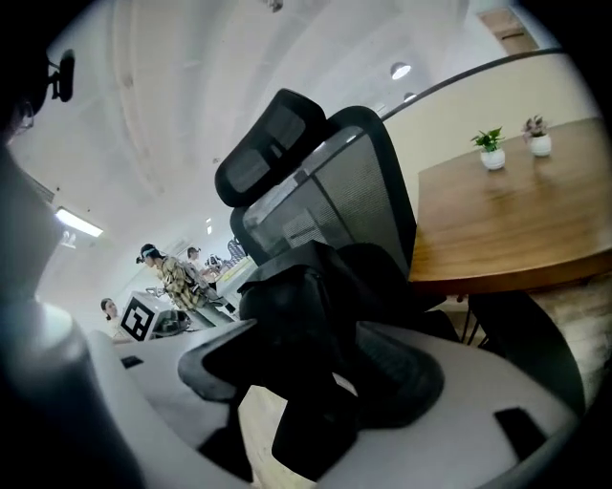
I want to know how far pixel 246,180 is from pixel 404,133. Measure in cm. approx 62.5 cm
From the camera, how far is pixel 404,133? Measure in cm. Looks like 42.5 cm.
Along the viewing direction, how far away is pixel 282,192? Measure in cm. The depth is 39.0 cm.
Which is at a greater distance from the camera, pixel 205,285 or pixel 336,144? Pixel 205,285 lies farther out.
How far does the camera sit from pixel 246,180? Measure in cm. I'd estimate 38.2 cm.
